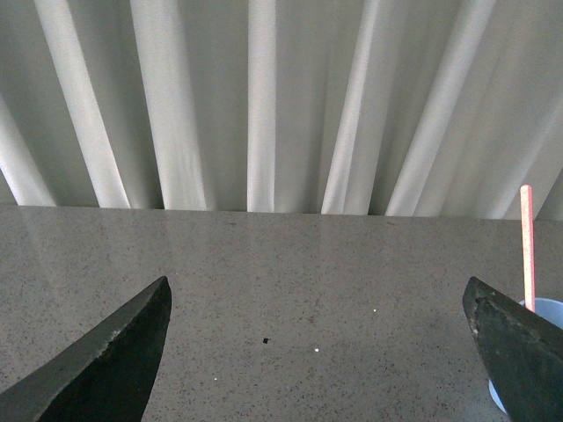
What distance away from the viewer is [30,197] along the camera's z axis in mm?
648

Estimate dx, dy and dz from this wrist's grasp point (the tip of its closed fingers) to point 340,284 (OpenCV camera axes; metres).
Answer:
(0.075, 0.075, 0.393)

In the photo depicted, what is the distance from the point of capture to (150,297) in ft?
0.282

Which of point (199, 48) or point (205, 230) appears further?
point (205, 230)

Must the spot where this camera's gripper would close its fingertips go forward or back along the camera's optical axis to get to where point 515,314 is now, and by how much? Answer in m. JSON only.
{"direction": "back", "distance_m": 0.021}

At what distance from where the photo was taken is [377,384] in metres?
0.368

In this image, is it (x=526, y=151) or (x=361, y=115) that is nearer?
(x=361, y=115)

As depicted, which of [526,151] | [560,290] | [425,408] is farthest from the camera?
[526,151]

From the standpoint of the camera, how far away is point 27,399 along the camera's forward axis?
58mm

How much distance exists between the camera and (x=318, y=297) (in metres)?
0.472

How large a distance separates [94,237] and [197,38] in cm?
35.4

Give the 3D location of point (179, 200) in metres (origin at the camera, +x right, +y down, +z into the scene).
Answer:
(-0.188, -0.028, 0.644)

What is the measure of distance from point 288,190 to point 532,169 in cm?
41.7

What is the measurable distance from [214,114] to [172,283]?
0.277 meters

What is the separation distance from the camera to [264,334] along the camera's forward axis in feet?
1.374

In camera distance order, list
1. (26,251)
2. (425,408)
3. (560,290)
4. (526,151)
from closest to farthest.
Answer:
1. (425,408)
2. (560,290)
3. (26,251)
4. (526,151)

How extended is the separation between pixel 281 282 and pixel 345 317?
0.103 m

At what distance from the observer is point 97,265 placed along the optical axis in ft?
1.696

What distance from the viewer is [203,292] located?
47.6 centimetres

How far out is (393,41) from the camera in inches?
18.90

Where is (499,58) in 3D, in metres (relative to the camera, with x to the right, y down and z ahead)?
(0.318, -0.230, 0.507)

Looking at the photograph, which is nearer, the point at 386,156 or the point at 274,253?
the point at 274,253

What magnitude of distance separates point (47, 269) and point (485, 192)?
0.742 metres

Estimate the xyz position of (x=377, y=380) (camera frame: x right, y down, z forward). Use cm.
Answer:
(10.3, 17.5, 37.1)

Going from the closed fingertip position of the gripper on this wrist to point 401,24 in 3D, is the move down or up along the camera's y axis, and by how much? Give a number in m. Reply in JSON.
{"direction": "up", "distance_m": 0.281}

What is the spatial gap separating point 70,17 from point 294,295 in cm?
47.6

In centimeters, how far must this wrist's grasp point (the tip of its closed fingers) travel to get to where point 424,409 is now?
32.6
